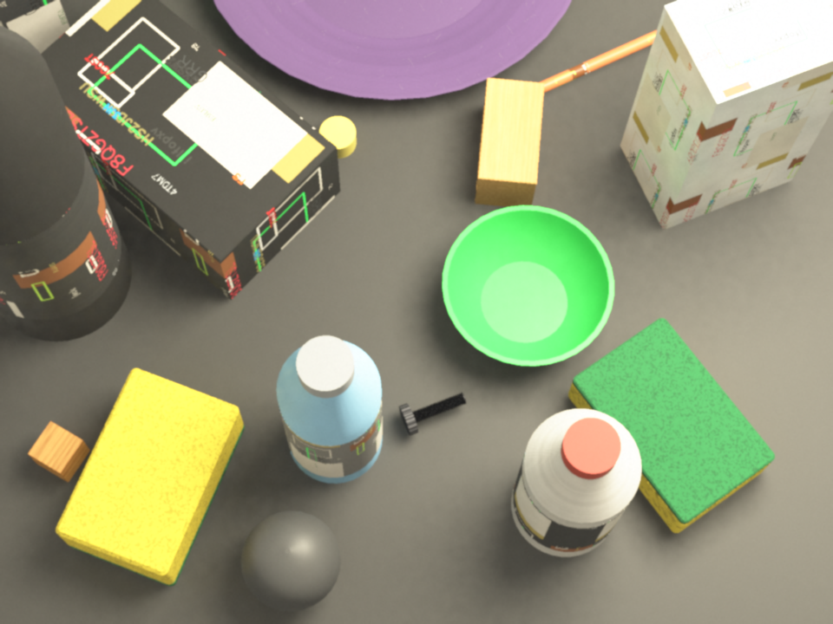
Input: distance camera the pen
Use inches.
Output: 39.4
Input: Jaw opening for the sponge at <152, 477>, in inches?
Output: 2.9
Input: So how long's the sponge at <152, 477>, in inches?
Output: 4.3
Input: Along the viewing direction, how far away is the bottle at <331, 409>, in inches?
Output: 31.4
